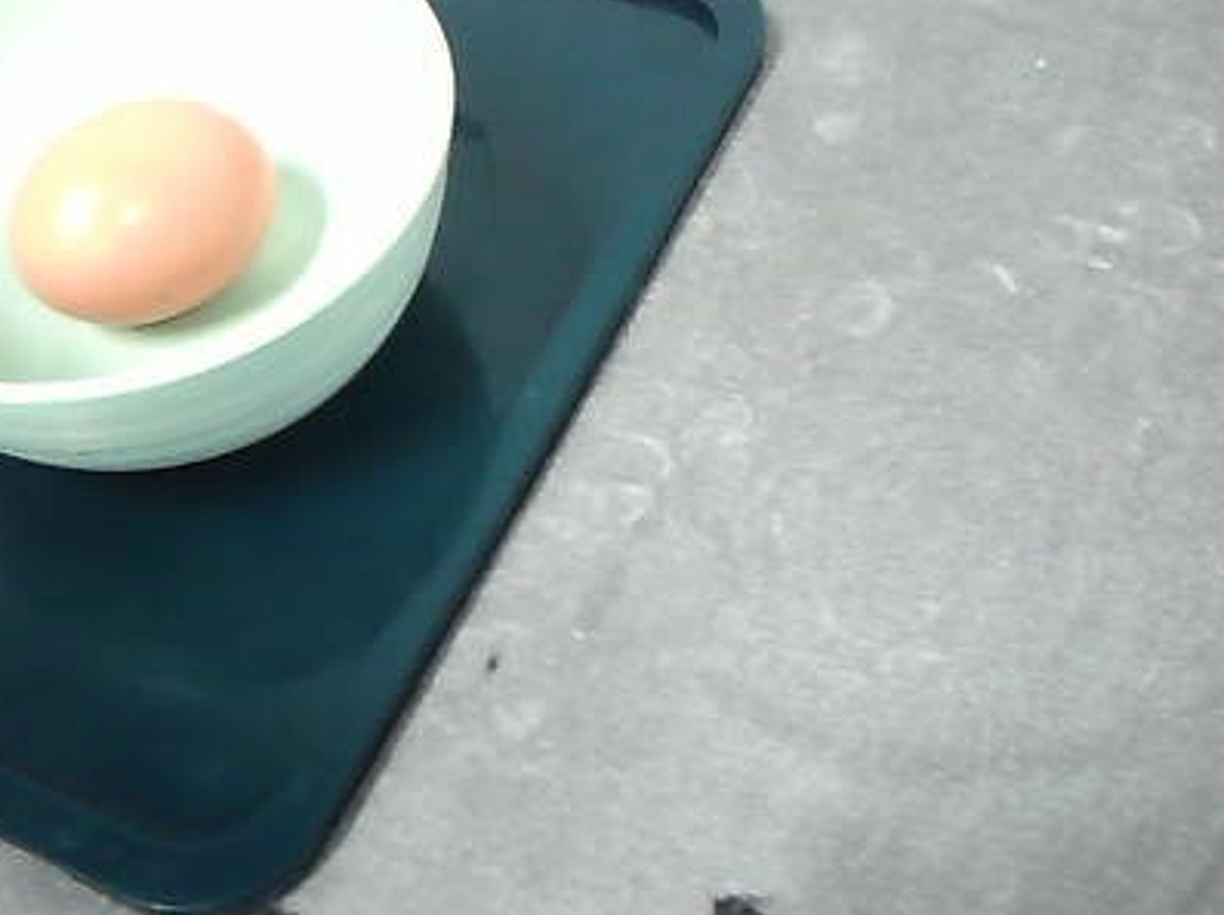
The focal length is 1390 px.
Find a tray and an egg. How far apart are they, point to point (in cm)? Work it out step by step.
Tray: pixel (146, 673), depth ≈ 27.6 cm
Egg: pixel (146, 204), depth ≈ 28.1 cm
Gap across the image ≈ 9.4 cm
Depth gap = 28.1 − 27.6 = 0.5 cm
Straight-line distance = √(gap across the image² + depth gap²) = √(9.4² + 0.5²) = 9.4 cm
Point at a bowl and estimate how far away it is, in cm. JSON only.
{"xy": [257, 10], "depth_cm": 30.0}
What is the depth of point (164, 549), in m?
0.29
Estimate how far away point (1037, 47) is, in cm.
34.3
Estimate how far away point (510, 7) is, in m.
0.36
